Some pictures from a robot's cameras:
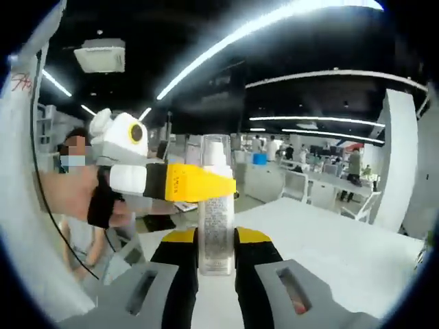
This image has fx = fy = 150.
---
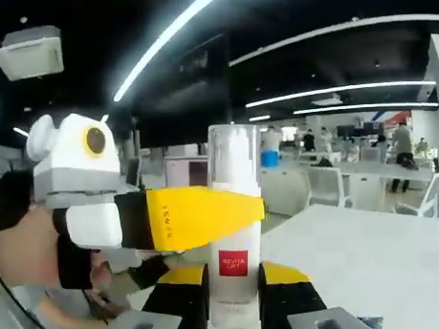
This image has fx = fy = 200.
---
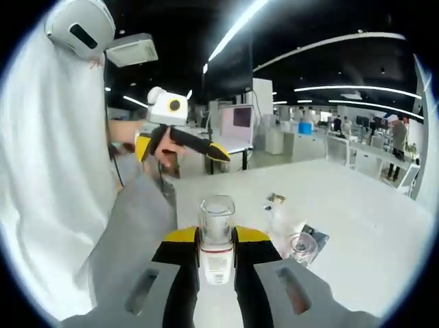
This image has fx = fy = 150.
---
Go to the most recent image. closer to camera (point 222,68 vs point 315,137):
point 222,68
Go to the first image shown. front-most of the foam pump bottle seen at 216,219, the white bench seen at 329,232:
the foam pump bottle
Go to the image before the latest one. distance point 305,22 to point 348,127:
3559 mm
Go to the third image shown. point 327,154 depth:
1730 mm
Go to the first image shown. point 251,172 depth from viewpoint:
3137 mm
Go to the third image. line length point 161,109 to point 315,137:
2914 mm
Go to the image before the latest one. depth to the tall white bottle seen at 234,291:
95 mm
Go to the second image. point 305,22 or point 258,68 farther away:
point 258,68
